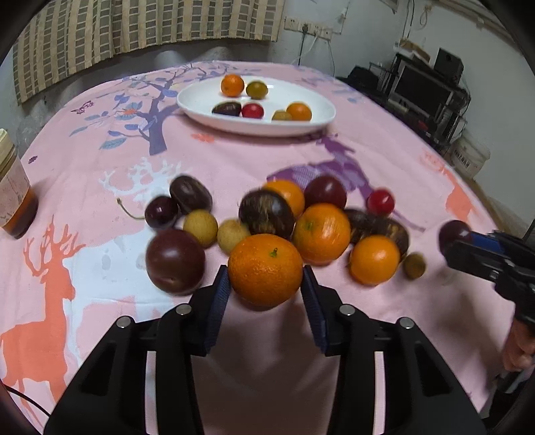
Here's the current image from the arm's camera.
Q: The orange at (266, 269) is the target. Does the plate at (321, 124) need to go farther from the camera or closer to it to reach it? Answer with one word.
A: closer
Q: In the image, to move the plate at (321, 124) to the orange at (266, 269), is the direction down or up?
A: down
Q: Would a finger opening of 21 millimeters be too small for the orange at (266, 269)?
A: yes
